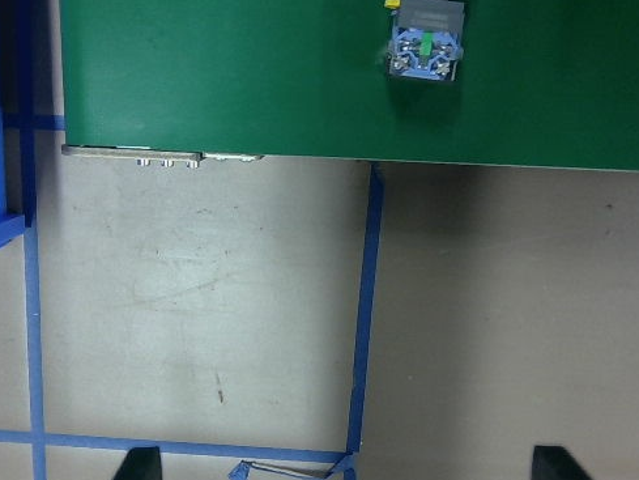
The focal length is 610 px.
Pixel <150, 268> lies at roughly 42.7 cm from the camera.
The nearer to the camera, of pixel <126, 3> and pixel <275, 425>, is pixel <126, 3>.
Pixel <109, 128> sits 33.6 cm from the camera.
